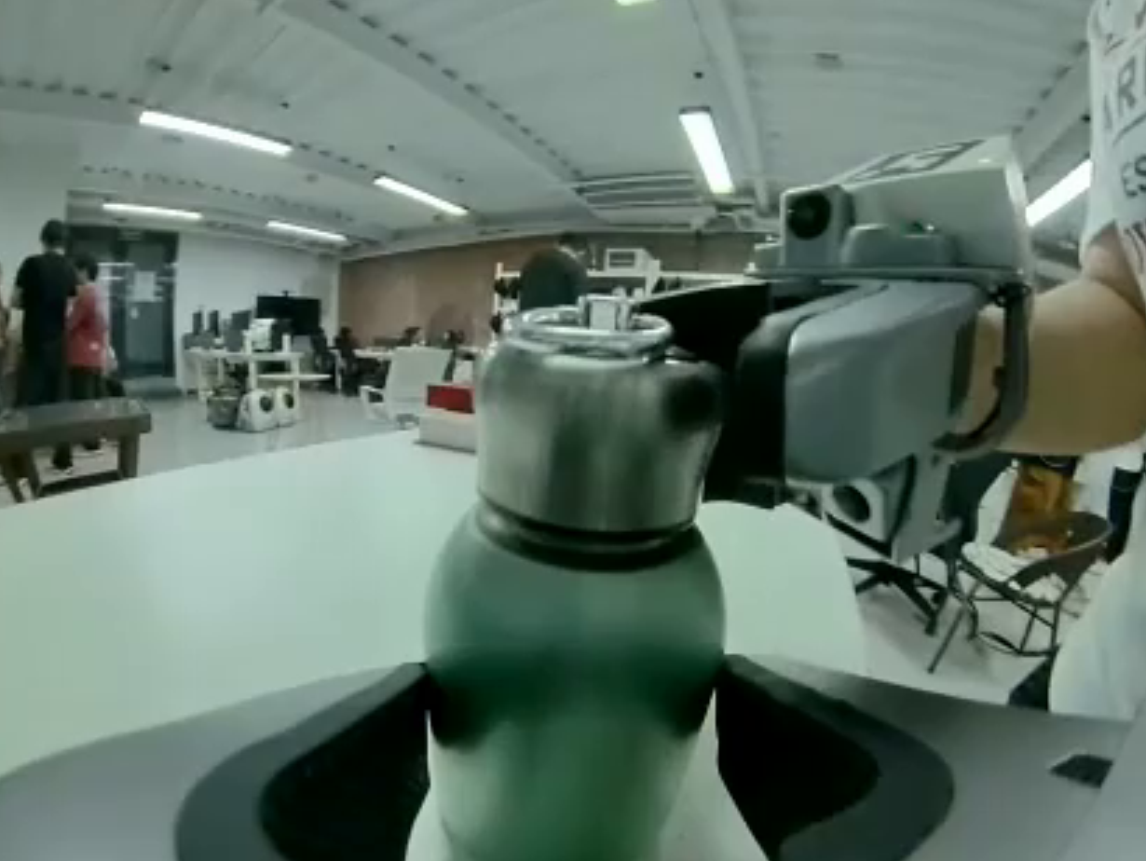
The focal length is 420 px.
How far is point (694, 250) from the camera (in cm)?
426.3
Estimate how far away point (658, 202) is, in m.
4.036
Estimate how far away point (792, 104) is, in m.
2.291
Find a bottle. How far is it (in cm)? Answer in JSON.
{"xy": [574, 596], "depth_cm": 8.2}
